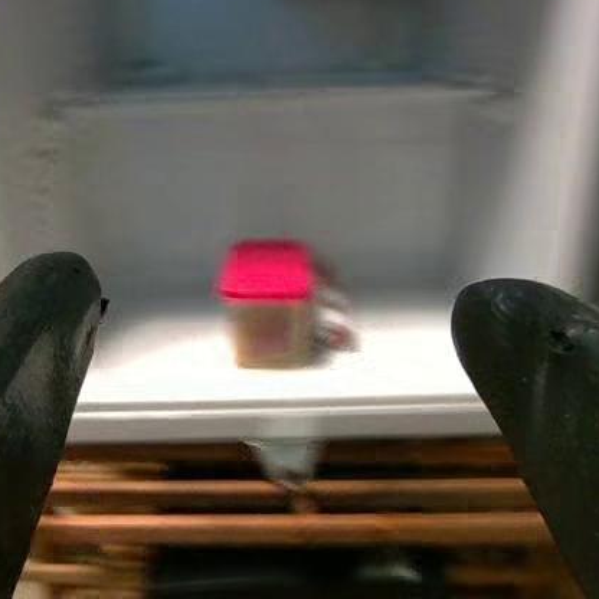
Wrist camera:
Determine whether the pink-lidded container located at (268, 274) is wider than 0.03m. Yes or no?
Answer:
Yes
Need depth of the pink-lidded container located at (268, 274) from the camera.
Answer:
Estimated at 43.4cm.
